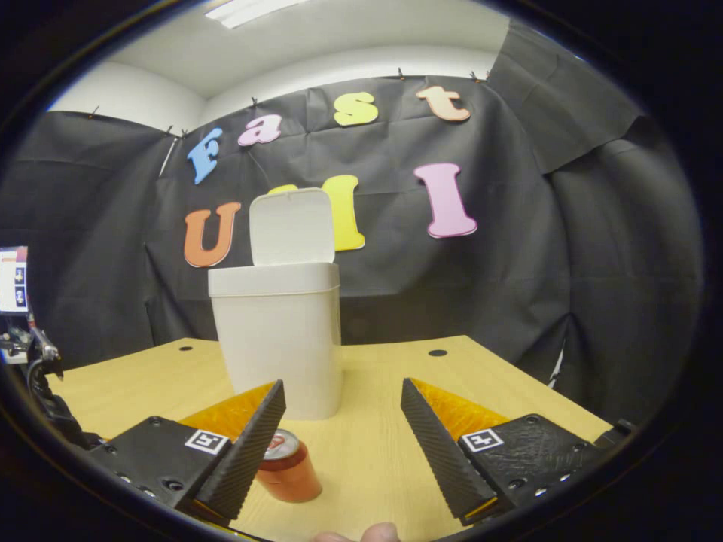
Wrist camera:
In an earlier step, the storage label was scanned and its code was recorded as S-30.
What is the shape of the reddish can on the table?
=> It is cylindrical.
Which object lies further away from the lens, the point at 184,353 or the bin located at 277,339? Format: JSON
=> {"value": "point at 184,353"}
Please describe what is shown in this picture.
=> The picture shows a gripper above a light wooden table holding a white bin with a raised lid and a reddish can, with colourful letters on a black cloth backdrop behind.
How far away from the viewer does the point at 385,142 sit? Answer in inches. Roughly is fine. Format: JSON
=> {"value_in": 32}
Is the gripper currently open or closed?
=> The gripper is open.
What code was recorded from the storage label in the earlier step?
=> The recorded code was S-30.
